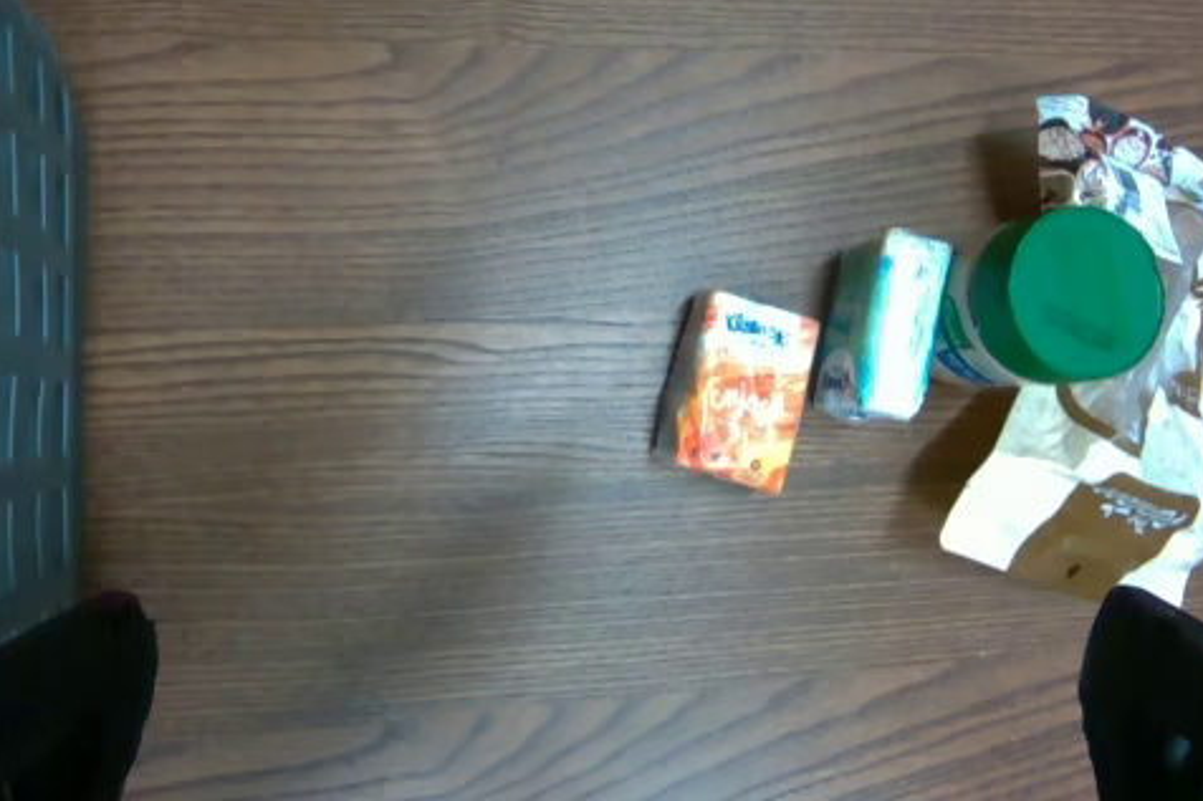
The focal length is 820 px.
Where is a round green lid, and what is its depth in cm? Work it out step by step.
Position in the image: (1067, 284)
Edges: (975, 308), (1160, 282)
Size in the image = sqrt((1160 - 975)^2 + (308 - 282)^2) = 187 px
Real size ≈ 6.9 cm
Distance from the camera = focal length * real size / size in the image = 820 * 6.9 / 187 = 30.3 cm
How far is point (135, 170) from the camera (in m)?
0.333
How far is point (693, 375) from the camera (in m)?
0.334
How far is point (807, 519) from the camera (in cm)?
36.6
